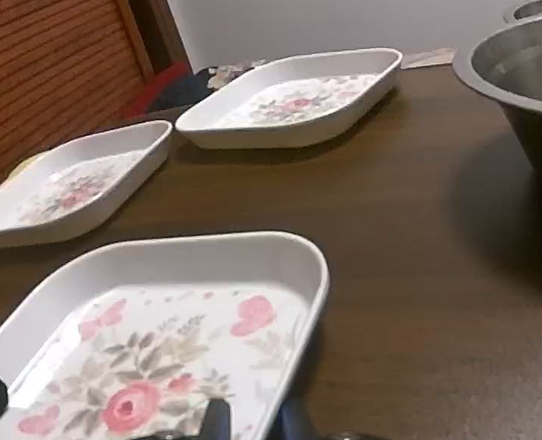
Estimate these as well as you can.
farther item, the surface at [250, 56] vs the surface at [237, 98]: the surface at [250, 56]
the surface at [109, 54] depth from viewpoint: 1.27 meters
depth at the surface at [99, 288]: 0.23 meters
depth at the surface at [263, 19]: 2.25 meters
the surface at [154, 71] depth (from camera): 1.41 meters
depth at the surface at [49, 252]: 0.33 meters
